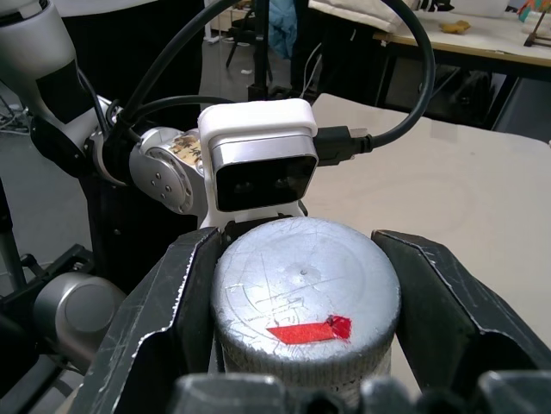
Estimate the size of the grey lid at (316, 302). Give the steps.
Real span ≈ 4.2 cm
Edge pixels: (213, 284), (397, 317)
Span in the image = √((397 - 213)² + (317 - 284)²) = 187 px
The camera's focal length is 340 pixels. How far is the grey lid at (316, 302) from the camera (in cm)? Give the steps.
Depth = focal length × real span / span in the image = 340 × 4.2 / 187 = 7.6 cm
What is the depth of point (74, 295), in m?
0.364
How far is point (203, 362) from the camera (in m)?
0.071
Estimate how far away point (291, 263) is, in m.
0.084
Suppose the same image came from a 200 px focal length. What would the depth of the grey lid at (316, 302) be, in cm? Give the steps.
Depth = focal length × real span / span in the image = 200 × 4.2 / 187 = 4.5 cm
